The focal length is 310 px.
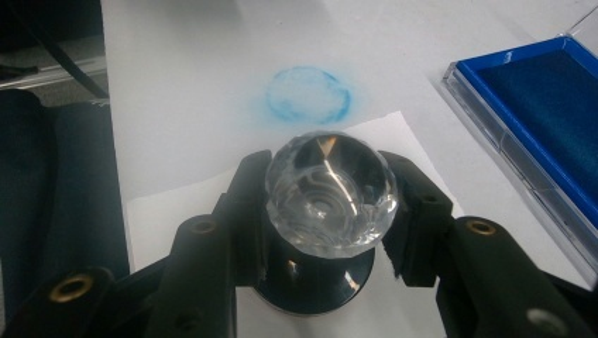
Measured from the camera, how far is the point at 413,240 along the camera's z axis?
7.7cm

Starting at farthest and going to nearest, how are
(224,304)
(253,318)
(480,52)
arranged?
1. (480,52)
2. (253,318)
3. (224,304)

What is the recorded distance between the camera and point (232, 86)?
0.179 m

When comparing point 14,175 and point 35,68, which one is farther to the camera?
point 35,68

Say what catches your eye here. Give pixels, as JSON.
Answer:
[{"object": "clear faceted knob", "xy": [332, 192]}]

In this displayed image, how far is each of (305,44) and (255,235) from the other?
15.9 centimetres

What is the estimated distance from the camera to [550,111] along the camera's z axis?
0.532ft

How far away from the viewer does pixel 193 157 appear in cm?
15.4

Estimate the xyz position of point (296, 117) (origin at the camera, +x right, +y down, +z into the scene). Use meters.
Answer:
(-0.001, -0.028, 0.170)

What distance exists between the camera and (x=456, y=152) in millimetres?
163

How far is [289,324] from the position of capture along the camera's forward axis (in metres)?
0.110

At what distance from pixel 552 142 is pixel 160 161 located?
0.641ft

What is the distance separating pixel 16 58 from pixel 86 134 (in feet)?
4.172

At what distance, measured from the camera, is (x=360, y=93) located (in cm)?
18.1

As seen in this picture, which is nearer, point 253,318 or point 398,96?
point 253,318

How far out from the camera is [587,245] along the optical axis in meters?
0.135

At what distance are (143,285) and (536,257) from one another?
0.158m

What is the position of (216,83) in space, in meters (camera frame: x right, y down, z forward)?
(-0.048, -0.050, 0.180)
